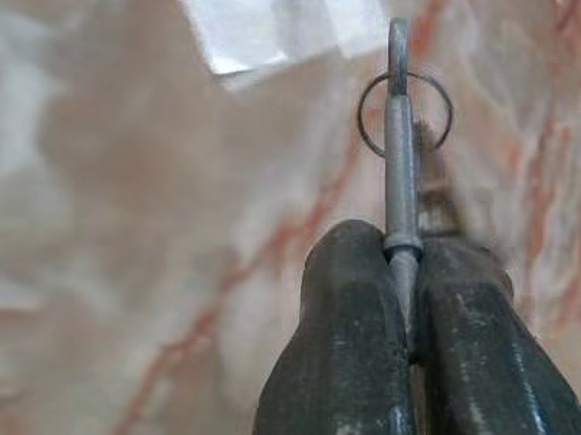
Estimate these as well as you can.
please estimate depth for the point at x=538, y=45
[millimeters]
Roughly 364 millimeters.
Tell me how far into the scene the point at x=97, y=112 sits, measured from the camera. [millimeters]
Roughly 174 millimeters.
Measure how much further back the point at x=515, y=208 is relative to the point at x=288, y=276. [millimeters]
Roughly 130 millimeters.
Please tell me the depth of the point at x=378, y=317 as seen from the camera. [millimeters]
Roughly 67 millimeters.
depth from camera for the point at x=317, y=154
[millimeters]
Roughly 236 millimeters.
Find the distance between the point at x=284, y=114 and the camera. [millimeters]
Roughly 222 millimeters.
